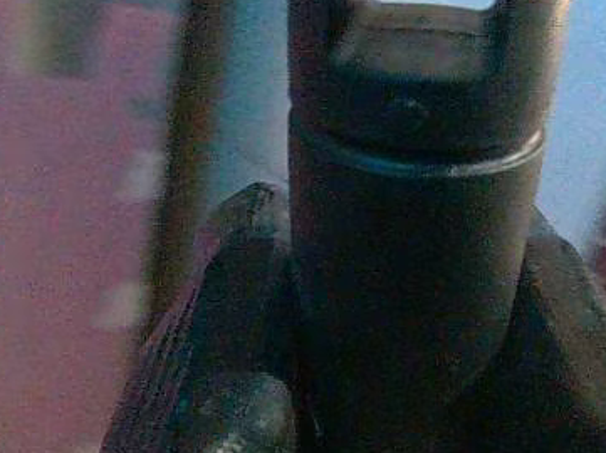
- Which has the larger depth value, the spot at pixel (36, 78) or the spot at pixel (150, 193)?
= spot at pixel (150, 193)
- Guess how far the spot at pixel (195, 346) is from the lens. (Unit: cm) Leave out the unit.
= 6.4
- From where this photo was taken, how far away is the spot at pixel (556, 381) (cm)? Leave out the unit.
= 6.1
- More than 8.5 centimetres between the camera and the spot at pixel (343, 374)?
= Nope
